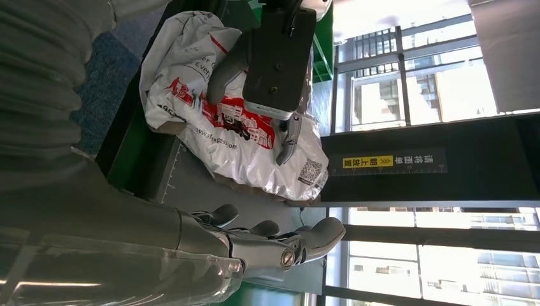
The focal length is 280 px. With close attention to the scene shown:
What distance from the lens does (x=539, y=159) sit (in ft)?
1.321

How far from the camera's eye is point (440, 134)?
482mm

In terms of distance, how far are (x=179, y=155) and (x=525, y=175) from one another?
0.491 m

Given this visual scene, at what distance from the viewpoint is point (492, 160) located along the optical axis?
429mm

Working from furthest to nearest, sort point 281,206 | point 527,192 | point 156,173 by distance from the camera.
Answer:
1. point 281,206
2. point 527,192
3. point 156,173

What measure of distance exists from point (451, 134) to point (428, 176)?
88mm

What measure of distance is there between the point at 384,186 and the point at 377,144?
0.284ft

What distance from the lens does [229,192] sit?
39.3cm

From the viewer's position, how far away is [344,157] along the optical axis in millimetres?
543

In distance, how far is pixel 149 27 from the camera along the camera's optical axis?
1.180m

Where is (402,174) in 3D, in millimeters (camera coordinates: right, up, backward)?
(234, -32, -480)

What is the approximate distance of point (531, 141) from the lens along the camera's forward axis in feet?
1.367

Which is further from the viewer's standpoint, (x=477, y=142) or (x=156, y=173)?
(x=477, y=142)

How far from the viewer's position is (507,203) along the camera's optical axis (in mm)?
404

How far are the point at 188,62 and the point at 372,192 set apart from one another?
0.376 m

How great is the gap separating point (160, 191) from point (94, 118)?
858 mm

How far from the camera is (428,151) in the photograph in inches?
18.82

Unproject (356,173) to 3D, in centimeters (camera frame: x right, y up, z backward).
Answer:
(16.6, -3.1, -51.8)

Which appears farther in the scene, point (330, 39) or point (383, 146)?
point (330, 39)

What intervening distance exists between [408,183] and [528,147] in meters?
0.177

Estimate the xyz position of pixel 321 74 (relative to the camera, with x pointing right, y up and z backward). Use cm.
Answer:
(12.9, 20.2, -67.8)

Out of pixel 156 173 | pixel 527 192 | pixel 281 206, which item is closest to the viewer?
pixel 156 173

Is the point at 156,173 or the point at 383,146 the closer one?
the point at 156,173
